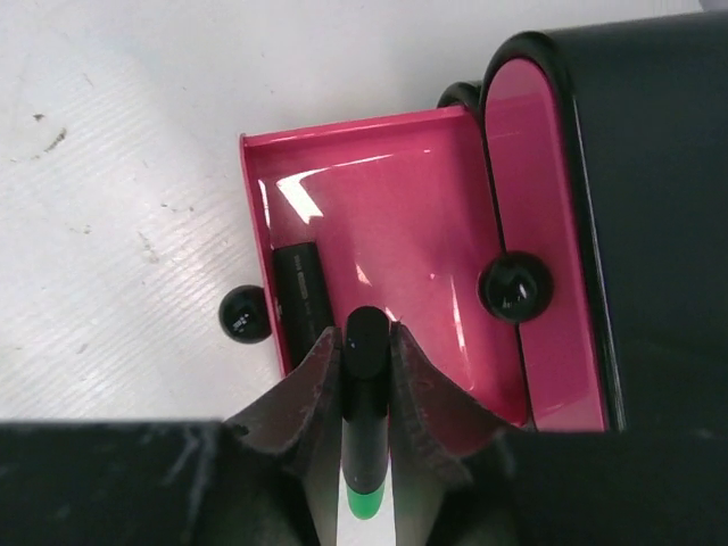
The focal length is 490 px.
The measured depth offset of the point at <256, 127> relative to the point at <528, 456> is twenty-nine centimetres.
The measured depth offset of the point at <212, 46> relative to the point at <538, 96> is thirteen centimetres.
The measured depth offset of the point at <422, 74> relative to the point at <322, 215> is eight centimetres.
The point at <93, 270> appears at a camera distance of thirty centimetres.
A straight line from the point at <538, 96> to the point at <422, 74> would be nineteen centimetres long.
